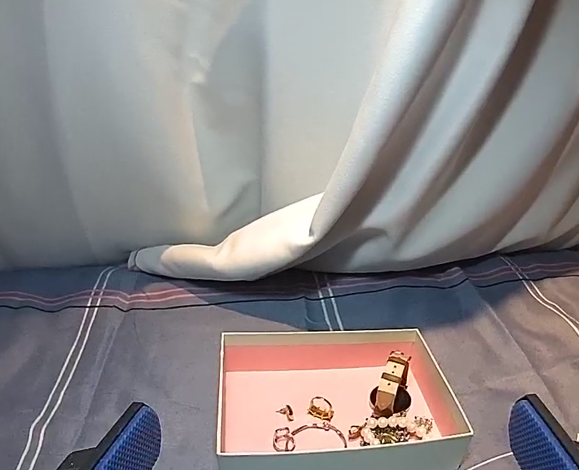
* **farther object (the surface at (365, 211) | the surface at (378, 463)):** surface at (365, 211)
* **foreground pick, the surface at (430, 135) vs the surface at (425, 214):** surface at (430, 135)
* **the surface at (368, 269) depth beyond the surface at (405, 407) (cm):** 18.9
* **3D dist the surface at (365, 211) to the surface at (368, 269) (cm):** 11.5
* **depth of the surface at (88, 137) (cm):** 46.6
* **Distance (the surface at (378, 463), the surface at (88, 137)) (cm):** 44.9
